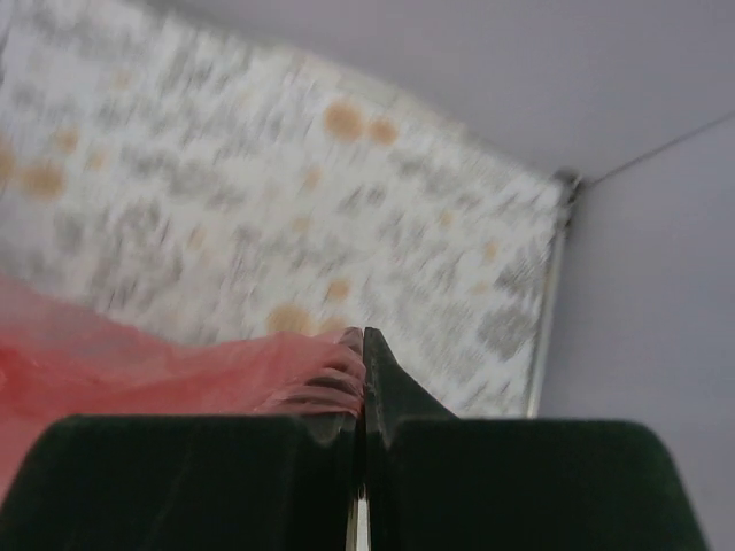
The z-distance from the camera to the spot at 113,45 is 38.3 centimeters.
The spot at 401,49 lies at roughly 40.7 centimeters from the camera.
In this image, the depth of the spot at 347,108 is roughly 44.2 centimeters.
The spot at 79,271 is at a depth of 35.0 centimeters.
In this image, the depth of the spot at 225,185 is roughly 39.5 centimeters.
